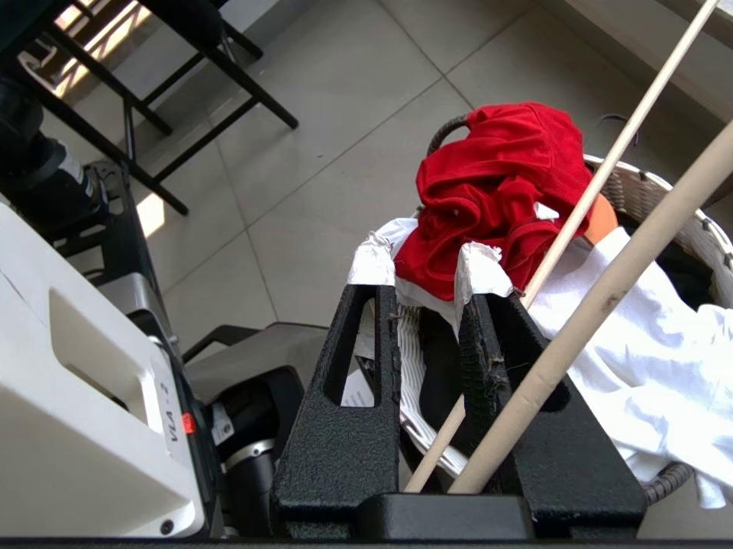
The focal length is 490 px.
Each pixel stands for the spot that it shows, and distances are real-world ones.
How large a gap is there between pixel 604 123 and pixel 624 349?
61.7 cm

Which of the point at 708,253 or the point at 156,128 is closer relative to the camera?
the point at 708,253

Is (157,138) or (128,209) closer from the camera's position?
(128,209)

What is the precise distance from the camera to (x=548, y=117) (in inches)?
19.71

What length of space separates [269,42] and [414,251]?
1.29 metres

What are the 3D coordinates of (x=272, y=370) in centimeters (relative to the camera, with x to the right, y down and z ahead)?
(-13.8, 14.1, 73.7)

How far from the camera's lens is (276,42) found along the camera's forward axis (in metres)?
1.54

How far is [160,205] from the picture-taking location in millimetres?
1531

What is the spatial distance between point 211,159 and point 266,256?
0.46m

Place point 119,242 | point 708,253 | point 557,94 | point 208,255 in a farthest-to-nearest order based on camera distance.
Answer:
point 208,255
point 557,94
point 119,242
point 708,253

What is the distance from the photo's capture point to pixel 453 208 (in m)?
0.48

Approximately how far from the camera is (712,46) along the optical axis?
0.61 meters

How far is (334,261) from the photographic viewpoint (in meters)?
1.10

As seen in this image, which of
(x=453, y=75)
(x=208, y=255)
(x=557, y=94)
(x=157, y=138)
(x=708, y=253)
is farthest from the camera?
(x=157, y=138)

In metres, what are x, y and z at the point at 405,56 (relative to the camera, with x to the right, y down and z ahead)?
(0.095, -0.534, 1.216)

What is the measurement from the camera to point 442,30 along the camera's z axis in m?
1.18

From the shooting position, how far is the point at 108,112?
1786mm

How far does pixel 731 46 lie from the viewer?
57.8cm

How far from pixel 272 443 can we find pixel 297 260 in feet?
1.61

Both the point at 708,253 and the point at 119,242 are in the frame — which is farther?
the point at 119,242

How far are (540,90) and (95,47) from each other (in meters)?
1.20

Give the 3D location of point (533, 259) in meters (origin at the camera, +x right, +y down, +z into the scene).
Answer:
(0.153, -0.014, 0.452)

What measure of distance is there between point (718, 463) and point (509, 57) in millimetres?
926
